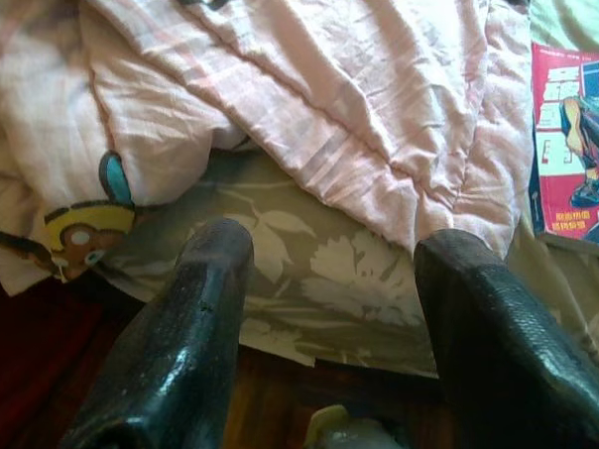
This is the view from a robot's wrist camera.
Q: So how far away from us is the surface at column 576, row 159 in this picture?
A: In this image, the depth of the surface at column 576, row 159 is roughly 31.8 cm.
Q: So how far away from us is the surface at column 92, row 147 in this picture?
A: In this image, the depth of the surface at column 92, row 147 is roughly 23.7 cm.
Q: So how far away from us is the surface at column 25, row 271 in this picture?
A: In this image, the depth of the surface at column 25, row 271 is roughly 27.9 cm.
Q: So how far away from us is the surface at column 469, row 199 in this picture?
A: In this image, the depth of the surface at column 469, row 199 is roughly 28.5 cm.
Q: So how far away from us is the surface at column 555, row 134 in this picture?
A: In this image, the depth of the surface at column 555, row 134 is roughly 32.7 cm.
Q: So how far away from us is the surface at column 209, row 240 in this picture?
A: In this image, the depth of the surface at column 209, row 240 is roughly 8.7 cm.
